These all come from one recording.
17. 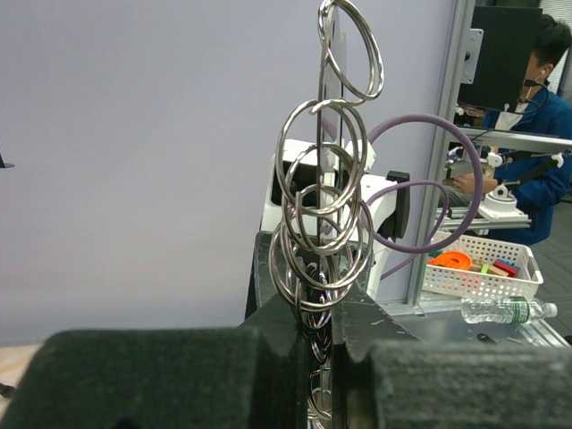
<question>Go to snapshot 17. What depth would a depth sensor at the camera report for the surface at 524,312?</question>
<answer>It's about 83.0 cm away.</answer>
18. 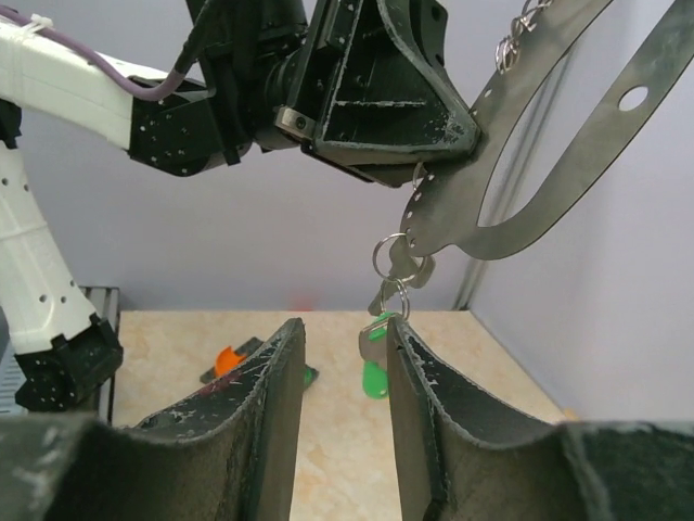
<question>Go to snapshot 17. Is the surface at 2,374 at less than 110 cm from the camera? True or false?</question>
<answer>True</answer>
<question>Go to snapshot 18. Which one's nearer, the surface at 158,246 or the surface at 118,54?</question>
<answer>The surface at 118,54 is nearer.</answer>
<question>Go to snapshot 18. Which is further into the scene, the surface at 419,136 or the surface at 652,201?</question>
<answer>Probably the surface at 652,201.</answer>
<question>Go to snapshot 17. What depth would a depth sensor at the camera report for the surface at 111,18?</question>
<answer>I'd estimate 66.0 cm.</answer>
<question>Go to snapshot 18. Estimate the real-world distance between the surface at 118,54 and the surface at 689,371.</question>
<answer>My estimate is 91.1 cm.</answer>
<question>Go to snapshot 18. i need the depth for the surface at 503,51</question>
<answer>Somewhere near 18.6 cm.</answer>
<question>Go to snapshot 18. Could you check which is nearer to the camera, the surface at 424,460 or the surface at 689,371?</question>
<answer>The surface at 424,460 is closer to the camera.</answer>
